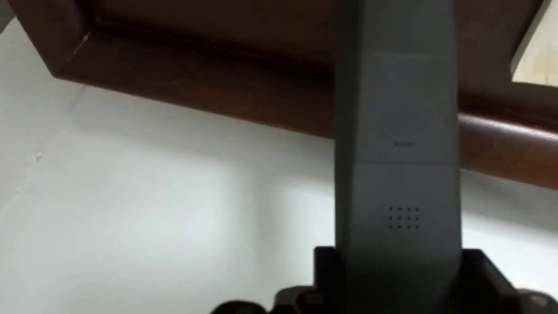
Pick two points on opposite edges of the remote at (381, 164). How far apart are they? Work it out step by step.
Real size ≈ 4.3 cm
Edge pixels: (334, 166), (459, 163)
Size in the image = sqrt((459 - 334)^2 + (166 - 163)^2) = 125 px
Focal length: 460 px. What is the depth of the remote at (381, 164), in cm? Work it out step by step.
Distance = focal length * real size / size in the image = 460 * 4.3 / 125 = 15.8 cm
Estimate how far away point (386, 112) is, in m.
0.16
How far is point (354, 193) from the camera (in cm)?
15.8
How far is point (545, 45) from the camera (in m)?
0.24
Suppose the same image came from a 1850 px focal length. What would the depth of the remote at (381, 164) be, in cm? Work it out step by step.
Distance = focal length * real size / size in the image = 1850 * 4.3 / 125 = 63.6 cm
